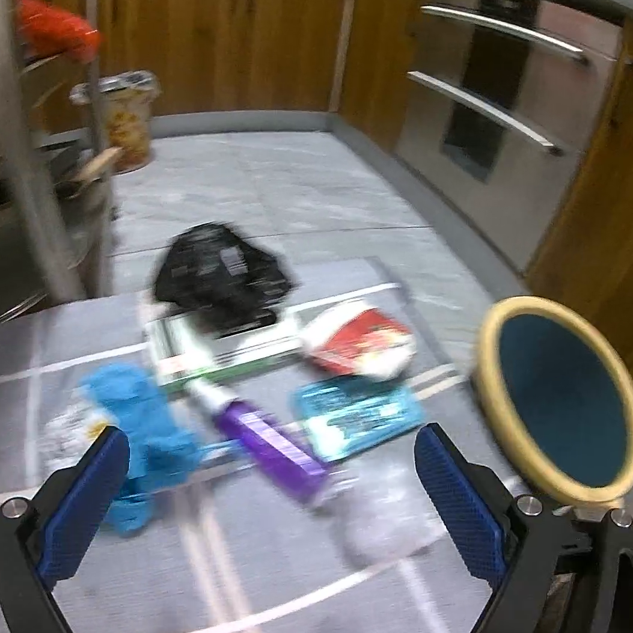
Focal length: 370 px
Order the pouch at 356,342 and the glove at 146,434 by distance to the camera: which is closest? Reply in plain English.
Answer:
From the camera's viewpoint, the closer of the pouch at 356,342 and the glove at 146,434 is the glove.
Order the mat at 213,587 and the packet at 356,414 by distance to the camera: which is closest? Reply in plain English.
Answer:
From the camera's viewpoint, the closer of the mat at 213,587 and the packet at 356,414 is the mat.
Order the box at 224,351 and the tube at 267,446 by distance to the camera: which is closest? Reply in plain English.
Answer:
From the camera's viewpoint, the closer of the box at 224,351 and the tube at 267,446 is the tube.
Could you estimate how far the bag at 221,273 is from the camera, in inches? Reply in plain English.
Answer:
The z-distance from the camera to the bag at 221,273 is 11.2 inches.
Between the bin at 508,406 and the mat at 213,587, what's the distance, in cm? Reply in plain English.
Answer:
The bin at 508,406 and the mat at 213,587 sit about 27.3 centimetres from each other.
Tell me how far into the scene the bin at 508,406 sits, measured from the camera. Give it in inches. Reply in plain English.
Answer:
In this image, the depth of the bin at 508,406 is roughly 10.5 inches.
